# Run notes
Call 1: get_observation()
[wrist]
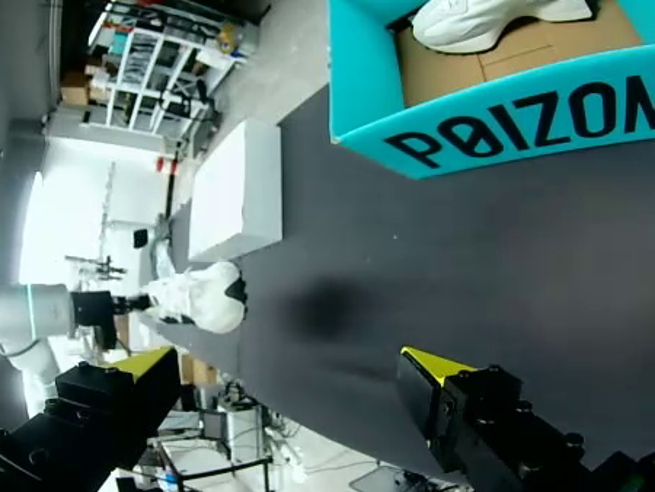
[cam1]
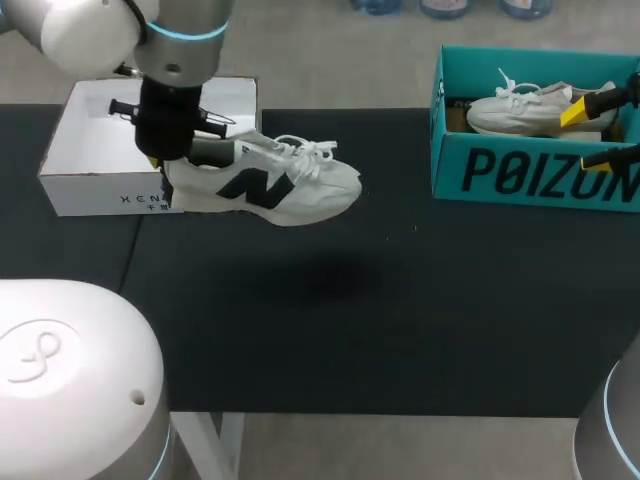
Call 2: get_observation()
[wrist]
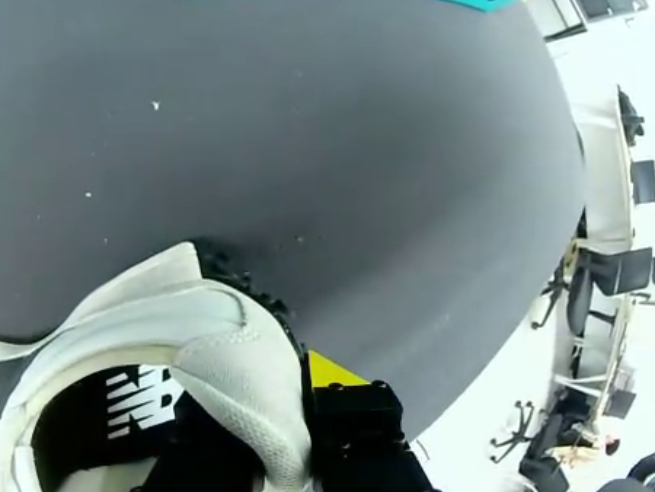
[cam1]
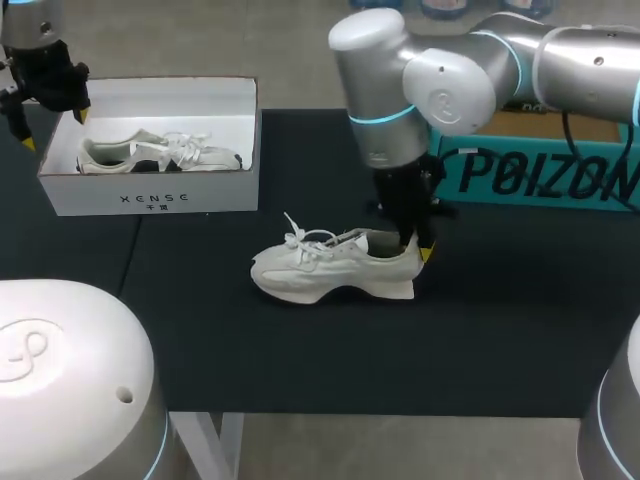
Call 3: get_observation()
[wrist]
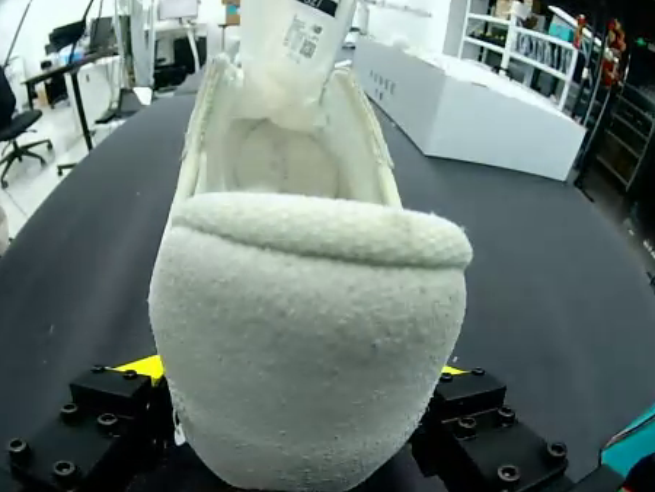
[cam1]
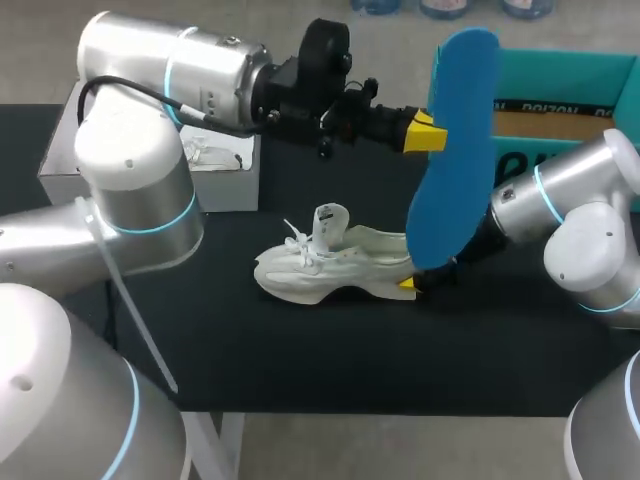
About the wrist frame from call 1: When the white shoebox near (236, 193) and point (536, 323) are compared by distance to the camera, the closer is point (536, 323).
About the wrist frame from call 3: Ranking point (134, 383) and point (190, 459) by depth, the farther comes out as point (190, 459).
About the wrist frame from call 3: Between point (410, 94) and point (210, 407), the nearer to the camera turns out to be point (210, 407).
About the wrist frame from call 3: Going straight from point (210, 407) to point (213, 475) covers 7 cm.
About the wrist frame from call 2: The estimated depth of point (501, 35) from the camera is 30 cm.
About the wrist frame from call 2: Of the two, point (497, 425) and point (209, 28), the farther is point (497, 425).
